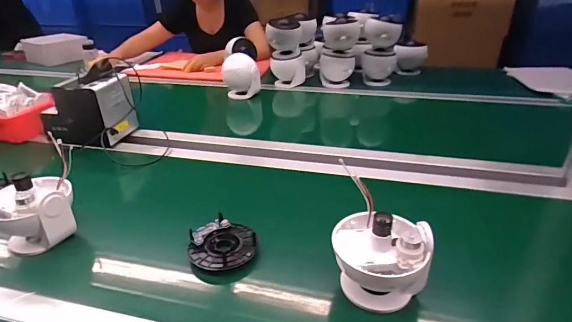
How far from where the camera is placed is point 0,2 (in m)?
2.109

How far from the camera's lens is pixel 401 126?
148.4cm

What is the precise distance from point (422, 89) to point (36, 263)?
1275 millimetres

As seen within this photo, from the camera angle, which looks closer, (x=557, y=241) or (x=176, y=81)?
(x=557, y=241)

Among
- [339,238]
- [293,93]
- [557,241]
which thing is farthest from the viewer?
[293,93]

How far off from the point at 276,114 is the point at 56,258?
897mm

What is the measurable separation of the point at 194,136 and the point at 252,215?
330mm

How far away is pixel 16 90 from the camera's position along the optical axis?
994 mm

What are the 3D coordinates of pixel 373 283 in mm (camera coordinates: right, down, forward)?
(104, 144, 447)

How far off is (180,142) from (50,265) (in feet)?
1.307

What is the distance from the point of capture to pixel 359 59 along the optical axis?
1.304 metres

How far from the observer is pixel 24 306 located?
0.493 meters

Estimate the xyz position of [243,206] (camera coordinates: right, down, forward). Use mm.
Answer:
(-128, 140, 1151)

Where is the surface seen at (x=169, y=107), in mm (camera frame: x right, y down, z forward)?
(-637, -295, 2071)

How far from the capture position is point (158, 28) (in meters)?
1.666

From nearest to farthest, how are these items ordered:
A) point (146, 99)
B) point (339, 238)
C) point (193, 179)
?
point (339, 238)
point (193, 179)
point (146, 99)

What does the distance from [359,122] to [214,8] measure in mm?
817

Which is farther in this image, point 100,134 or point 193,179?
point 193,179

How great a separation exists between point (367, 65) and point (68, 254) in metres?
1.046

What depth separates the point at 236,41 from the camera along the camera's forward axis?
132.3 cm

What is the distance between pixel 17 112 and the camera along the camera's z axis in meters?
0.938

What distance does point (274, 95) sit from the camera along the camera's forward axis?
1343 millimetres

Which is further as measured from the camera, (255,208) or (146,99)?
(146,99)
